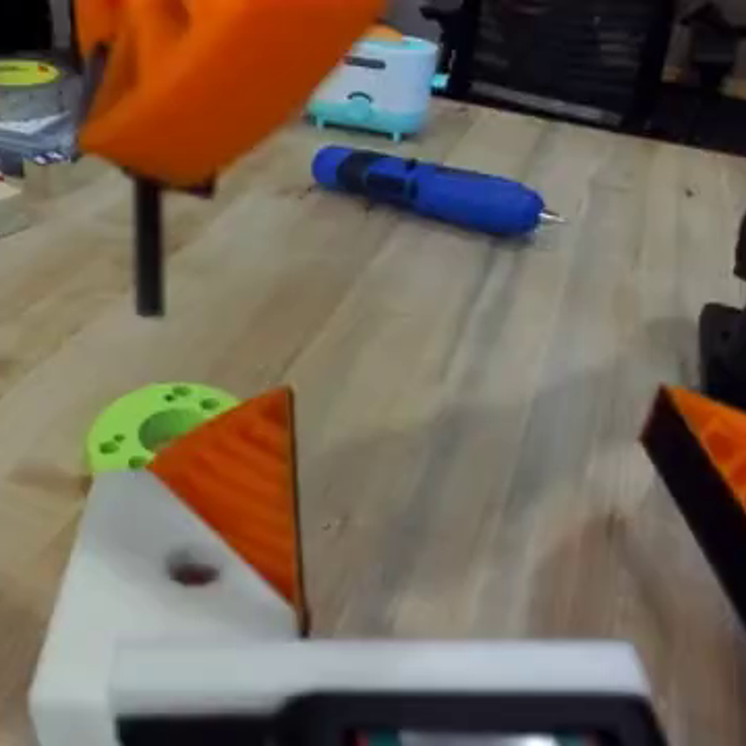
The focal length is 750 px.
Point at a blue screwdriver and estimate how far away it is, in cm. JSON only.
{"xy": [475, 199], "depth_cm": 62.6}
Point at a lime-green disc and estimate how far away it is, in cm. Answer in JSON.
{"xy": [162, 411], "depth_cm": 40.3}
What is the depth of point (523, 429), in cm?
44.3
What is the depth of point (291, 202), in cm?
66.8
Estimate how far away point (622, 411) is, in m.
0.464
